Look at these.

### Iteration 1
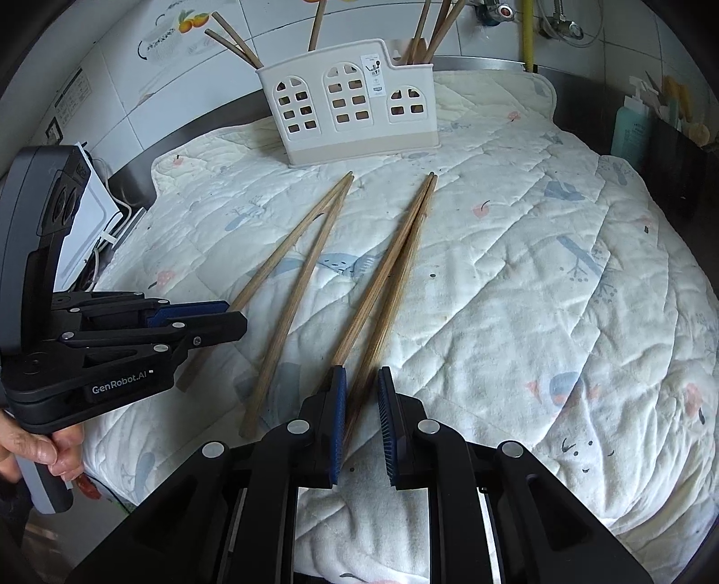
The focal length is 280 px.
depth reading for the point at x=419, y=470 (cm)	6.6
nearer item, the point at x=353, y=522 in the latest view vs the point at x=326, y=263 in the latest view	point at x=353, y=522 in the latest view
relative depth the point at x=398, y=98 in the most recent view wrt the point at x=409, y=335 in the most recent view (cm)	9.7

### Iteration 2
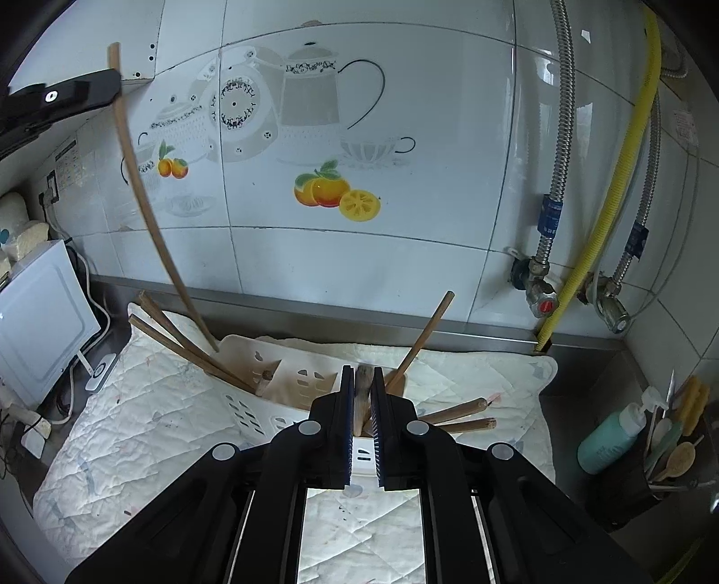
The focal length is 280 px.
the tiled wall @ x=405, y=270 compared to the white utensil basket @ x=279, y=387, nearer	white utensil basket
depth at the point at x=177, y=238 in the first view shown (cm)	27.4
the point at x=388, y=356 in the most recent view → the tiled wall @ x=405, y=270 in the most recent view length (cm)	11.7
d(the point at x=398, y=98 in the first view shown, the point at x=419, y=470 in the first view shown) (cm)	32.0
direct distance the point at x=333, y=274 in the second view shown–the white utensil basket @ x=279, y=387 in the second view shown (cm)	16.1
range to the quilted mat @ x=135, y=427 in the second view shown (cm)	29.3
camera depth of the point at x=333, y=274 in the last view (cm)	35.4
